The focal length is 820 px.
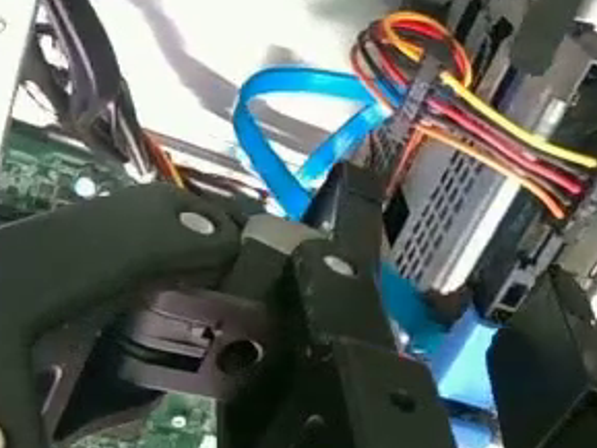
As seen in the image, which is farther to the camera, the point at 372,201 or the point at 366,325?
the point at 372,201

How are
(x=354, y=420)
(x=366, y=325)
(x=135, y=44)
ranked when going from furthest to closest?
1. (x=135, y=44)
2. (x=366, y=325)
3. (x=354, y=420)

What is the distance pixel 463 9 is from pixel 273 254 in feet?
0.635

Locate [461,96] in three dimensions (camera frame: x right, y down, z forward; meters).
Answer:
(0.039, -0.030, 0.197)

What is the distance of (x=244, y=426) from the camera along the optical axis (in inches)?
4.22

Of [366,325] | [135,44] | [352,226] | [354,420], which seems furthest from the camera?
[135,44]

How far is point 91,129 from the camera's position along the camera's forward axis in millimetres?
266

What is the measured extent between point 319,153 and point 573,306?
158mm

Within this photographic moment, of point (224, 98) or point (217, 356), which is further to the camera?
point (224, 98)

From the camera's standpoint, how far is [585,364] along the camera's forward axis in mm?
122

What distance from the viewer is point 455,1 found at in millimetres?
297

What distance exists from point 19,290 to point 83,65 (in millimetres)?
139

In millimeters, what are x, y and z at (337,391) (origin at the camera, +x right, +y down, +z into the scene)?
(4, 18, 85)

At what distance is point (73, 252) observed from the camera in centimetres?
9.3

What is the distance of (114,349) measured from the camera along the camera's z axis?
108 millimetres

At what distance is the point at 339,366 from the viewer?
0.088m

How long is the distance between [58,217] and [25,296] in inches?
0.66

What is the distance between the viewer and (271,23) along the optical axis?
13.16 inches

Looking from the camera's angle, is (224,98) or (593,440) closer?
(593,440)

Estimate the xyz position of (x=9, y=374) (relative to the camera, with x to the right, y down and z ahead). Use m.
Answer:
(-0.025, 0.013, 0.073)

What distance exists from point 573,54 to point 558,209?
1.55 inches

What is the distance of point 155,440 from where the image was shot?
0.411 metres

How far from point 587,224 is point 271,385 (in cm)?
11.7
